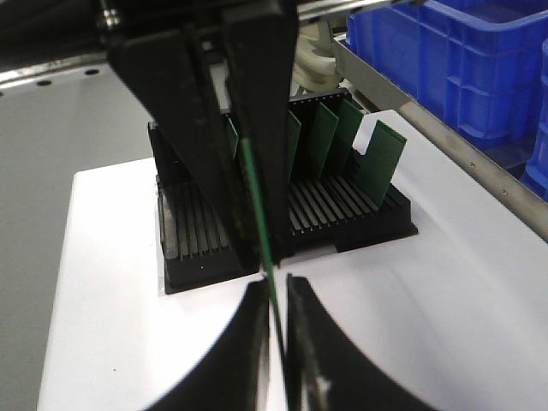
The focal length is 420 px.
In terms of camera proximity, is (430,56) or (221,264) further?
(430,56)

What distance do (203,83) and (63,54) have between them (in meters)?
0.045

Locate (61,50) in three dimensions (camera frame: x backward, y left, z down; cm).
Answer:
(-12.6, 6.2, -4.3)

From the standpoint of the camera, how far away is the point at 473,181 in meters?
0.514

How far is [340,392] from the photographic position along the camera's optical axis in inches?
2.56

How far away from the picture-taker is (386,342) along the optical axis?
35.4cm

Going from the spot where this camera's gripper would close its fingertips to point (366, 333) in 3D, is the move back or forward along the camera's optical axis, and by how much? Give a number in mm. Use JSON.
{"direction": "forward", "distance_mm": 246}

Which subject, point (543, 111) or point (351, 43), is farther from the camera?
point (351, 43)

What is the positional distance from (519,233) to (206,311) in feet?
1.076

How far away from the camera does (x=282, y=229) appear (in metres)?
0.145

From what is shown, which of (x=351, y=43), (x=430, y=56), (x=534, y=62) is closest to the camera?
(x=534, y=62)

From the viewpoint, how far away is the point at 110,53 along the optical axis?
0.113 m

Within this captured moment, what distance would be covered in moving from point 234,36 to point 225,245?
12.09 inches

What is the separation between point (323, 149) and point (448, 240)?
0.165 m

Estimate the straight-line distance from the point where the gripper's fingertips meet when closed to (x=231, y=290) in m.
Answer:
0.299

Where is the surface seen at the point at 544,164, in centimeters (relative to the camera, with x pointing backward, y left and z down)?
(-42.1, -27.0, -3.1)

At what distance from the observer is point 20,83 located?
130 mm

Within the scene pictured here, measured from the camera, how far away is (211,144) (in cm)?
12.8

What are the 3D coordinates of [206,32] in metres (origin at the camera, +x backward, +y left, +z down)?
(-0.115, 0.018, -0.044)

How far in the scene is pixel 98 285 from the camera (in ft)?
1.382

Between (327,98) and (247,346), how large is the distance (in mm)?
463

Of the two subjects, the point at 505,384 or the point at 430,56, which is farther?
the point at 430,56

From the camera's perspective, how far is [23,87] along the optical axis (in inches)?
5.17

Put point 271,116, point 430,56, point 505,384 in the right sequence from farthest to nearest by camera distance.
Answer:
1. point 430,56
2. point 505,384
3. point 271,116

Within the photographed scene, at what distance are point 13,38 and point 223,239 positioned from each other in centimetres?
30.6

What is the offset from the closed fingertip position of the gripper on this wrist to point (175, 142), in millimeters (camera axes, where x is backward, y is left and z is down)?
(-11, 32, -48)

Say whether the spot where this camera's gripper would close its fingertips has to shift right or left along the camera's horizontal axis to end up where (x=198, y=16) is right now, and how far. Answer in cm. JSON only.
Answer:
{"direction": "left", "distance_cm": 2.2}
